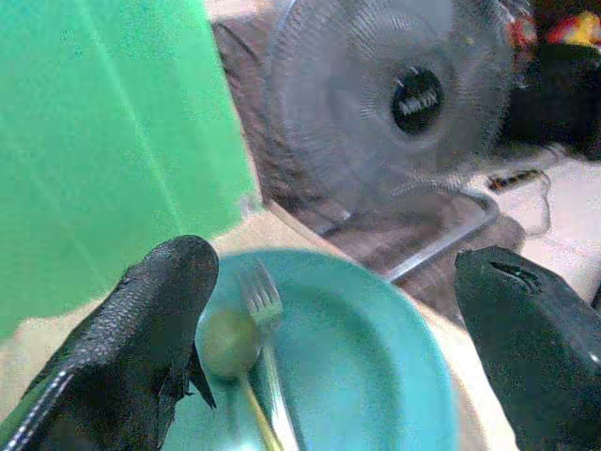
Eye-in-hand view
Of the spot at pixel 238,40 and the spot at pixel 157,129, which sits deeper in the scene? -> spot at pixel 238,40
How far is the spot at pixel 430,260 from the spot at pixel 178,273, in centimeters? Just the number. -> 65.1
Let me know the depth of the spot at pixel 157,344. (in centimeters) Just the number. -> 6.9
